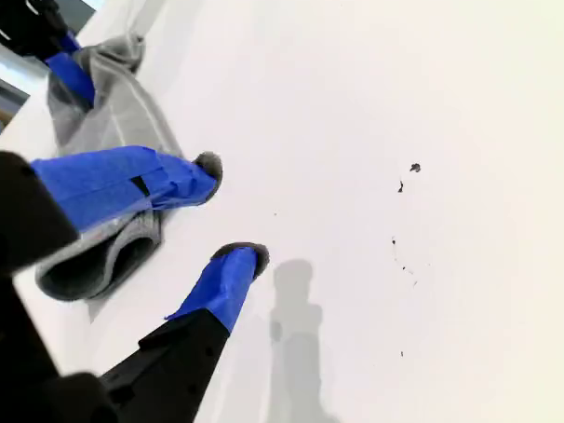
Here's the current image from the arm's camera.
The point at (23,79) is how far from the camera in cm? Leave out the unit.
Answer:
242.0
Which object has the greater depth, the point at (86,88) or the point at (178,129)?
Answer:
point at (86,88)
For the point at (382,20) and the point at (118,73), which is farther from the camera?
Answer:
point at (118,73)
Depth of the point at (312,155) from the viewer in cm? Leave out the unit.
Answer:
19.4
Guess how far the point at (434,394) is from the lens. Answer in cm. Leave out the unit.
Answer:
11.9
